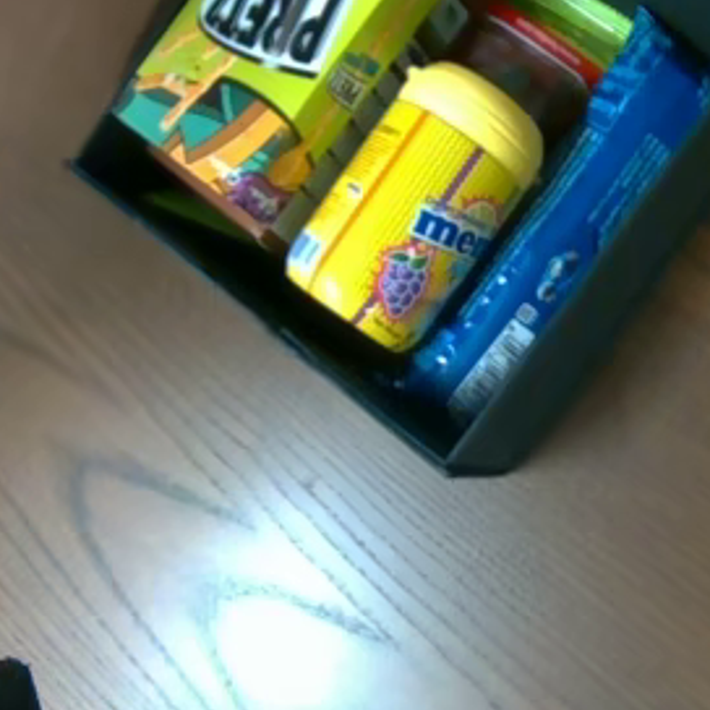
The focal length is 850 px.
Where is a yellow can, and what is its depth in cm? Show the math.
Position in the image: (426, 194)
Opposite edges: (342, 315), (498, 90)
Apparent span = √((498 - 342)² + (315 - 90)²) = 274 px
True span ≈ 9.2 cm
Distance from the camera = focal length · true span / apparent span = 850 · 9.2 / 274 = 28.5 cm
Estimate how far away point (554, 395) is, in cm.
32.6
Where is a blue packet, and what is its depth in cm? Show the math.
Position in the image: (659, 90)
Opposite edges: (447, 408), (683, 45)
Apparent span = √((683 - 447)² + (408 - 45)²) = 433 px
True span ≈ 15.8 cm
Distance from the camera = focal length · true span / apparent span = 850 · 15.8 / 433 = 31.0 cm
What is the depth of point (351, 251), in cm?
28.4
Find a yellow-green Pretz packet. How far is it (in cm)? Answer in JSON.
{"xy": [298, 22], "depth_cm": 29.4}
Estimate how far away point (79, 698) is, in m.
0.40
